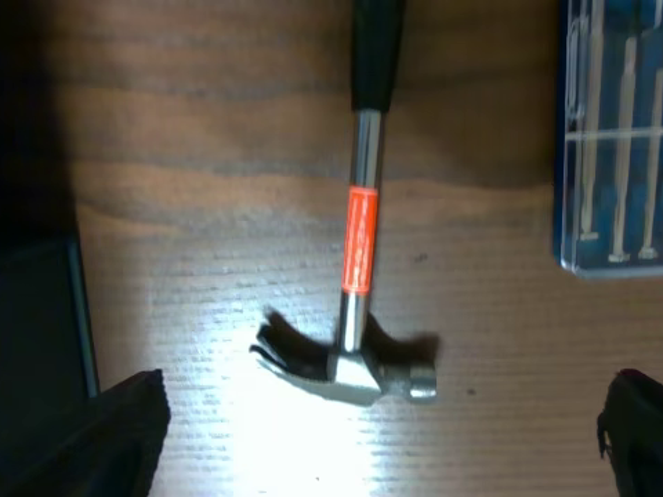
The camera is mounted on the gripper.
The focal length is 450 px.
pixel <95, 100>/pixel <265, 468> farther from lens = pixel <265, 468>
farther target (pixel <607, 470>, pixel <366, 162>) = pixel <607, 470>
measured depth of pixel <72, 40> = 0.15 m
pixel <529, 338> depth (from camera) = 0.16 m
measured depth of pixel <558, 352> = 0.16 m
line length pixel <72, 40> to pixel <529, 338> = 0.19 m
